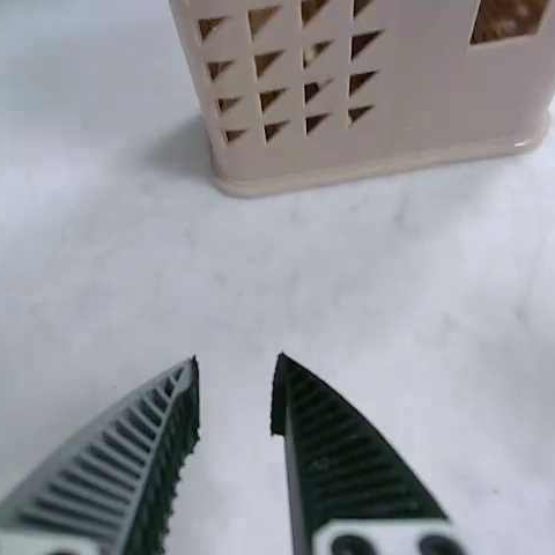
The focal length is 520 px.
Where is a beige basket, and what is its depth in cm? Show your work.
Position in the image: (413, 104)
Edges: (198, 98), (552, 98)
Size in the image = 552 - 198 = 354 px
Real size ≈ 13.1 cm
Depth = focal length × real size / size in the image = 520 × 13.1 / 354 = 19.2 cm
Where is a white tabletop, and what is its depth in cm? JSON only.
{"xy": [9, 231], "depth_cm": 23.6}
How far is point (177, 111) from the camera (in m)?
0.25
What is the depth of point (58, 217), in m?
0.23
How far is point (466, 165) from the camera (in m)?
0.21
